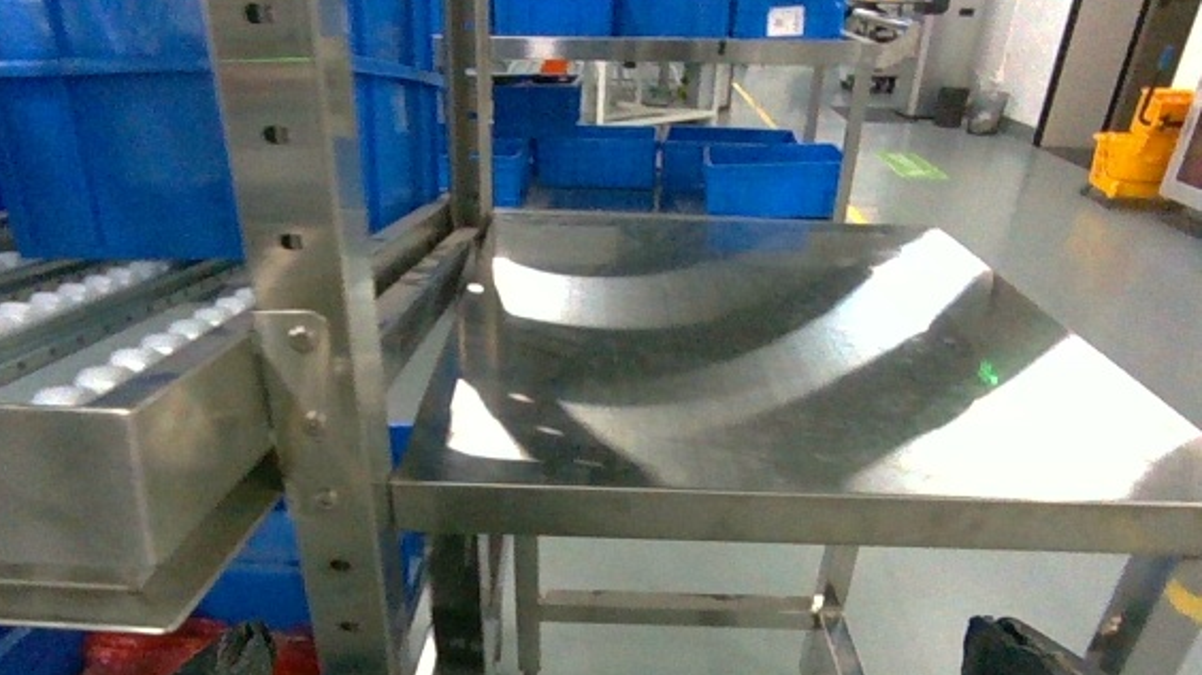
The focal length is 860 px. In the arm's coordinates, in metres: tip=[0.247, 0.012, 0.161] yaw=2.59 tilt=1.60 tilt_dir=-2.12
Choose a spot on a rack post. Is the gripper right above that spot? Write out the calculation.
Rack post: pixel (318, 467)
Going straight down, the gripper lands: below the image
Gap right in the image ≈ -0.129 m
Gap up in the image ≈ 0.334 m
Image right, in the arm's axes = (cos(yaw), sin(yaw)) = (cos(2.59), sin(2.59)) = (-0.852, 0.524)
Image up, in the arm's axes = (-sin(yaw), cos(yaw)) = (-0.524, -0.852)
Move = gap right × image right + gap up × image up = -0.129 × (-0.852, 0.524) + 0.334 × (-0.524, -0.852) = (-0.065, -0.352) m
Target = tip + move = (0.247, 0.012) + (-0.065, -0.352) = (0.182, -0.340) m
Distance to move = √((-0.065)² + (-0.352)²) = 0.358 m
Lined up (within 0.02 m)? 0.358 ≥ 0.02, so no
